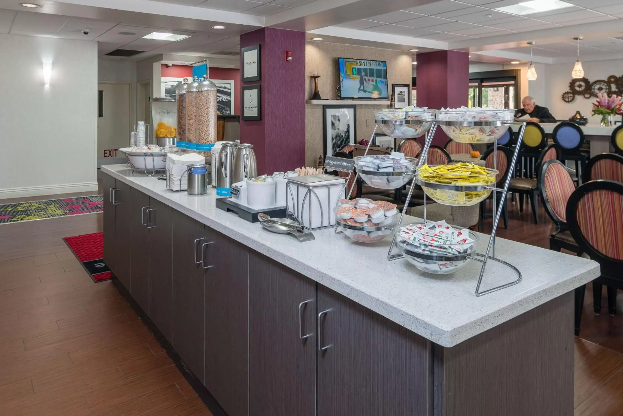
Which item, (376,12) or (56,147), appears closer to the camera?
(376,12)

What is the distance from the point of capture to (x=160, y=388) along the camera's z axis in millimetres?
2380

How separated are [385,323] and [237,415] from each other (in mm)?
1016

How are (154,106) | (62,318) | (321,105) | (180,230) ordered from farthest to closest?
(321,105) > (154,106) > (62,318) > (180,230)

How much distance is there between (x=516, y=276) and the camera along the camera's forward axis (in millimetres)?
1324

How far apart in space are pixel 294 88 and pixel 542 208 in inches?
154

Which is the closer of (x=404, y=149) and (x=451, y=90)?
(x=404, y=149)

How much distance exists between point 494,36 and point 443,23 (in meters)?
1.75

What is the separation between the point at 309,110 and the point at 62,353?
5824 mm

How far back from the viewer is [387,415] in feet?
3.88

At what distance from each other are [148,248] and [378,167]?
178cm

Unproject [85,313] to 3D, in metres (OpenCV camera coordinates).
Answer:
(-1.55, 0.72, 3.29)

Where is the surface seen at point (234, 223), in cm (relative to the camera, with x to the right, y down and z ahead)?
(-31, 6, 194)

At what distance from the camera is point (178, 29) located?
22.2 ft

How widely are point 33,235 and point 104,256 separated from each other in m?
2.08

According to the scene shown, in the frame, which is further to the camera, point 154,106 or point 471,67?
point 471,67

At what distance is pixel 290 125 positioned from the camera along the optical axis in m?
6.89

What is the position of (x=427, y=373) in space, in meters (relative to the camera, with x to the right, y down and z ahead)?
(0.26, 0.37, 1.07)

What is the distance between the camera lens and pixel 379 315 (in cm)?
119

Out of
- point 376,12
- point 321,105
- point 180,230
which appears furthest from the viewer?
point 321,105

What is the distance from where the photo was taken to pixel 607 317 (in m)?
3.08

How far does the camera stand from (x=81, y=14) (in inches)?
216

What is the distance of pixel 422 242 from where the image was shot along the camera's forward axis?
129 cm
